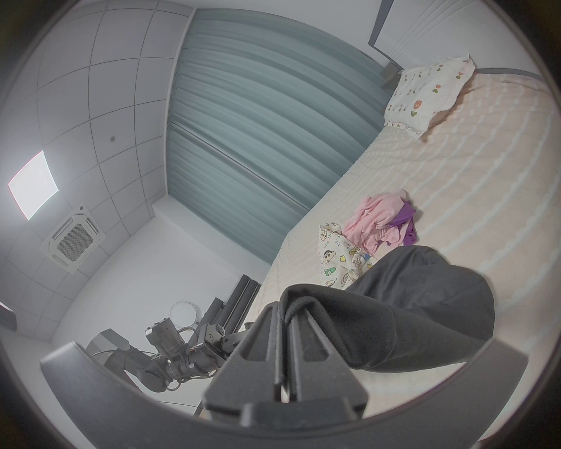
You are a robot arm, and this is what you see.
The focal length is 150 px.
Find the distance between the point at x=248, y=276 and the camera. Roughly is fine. It's roughly 9 feet from the lens.
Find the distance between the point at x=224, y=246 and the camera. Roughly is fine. It's roughly 10 feet from the lens.
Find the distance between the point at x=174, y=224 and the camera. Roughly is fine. It's roughly 9 feet from the lens.
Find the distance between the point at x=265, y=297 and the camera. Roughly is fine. It's roughly 4 feet from the lens.
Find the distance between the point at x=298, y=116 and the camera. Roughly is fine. It's roughly 4 feet from the lens.
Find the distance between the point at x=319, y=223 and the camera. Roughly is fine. It's roughly 3 feet from the lens.
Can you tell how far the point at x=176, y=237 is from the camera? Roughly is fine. That's 9 feet.
